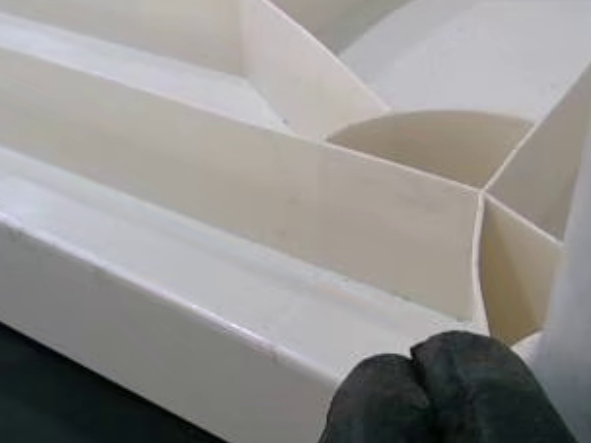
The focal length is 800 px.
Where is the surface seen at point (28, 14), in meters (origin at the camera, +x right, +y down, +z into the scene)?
(-0.092, -0.071, 0.290)

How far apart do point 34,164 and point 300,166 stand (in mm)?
84

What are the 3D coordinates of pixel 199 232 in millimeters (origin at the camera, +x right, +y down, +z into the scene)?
(-22, 3, 184)

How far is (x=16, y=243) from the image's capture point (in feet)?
0.594

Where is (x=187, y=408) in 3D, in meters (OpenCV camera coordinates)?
(-0.023, 0.040, 0.168)

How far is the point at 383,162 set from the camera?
15.9 cm

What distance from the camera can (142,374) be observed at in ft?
0.567

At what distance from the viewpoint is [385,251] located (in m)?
0.163

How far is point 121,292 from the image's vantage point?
0.166 meters

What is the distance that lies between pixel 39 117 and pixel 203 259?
0.230 feet

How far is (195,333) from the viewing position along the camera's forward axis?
6.23 inches

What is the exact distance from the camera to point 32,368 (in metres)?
0.194

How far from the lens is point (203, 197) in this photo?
0.187m

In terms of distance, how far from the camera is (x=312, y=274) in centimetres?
17.1

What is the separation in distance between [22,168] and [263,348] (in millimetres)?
100
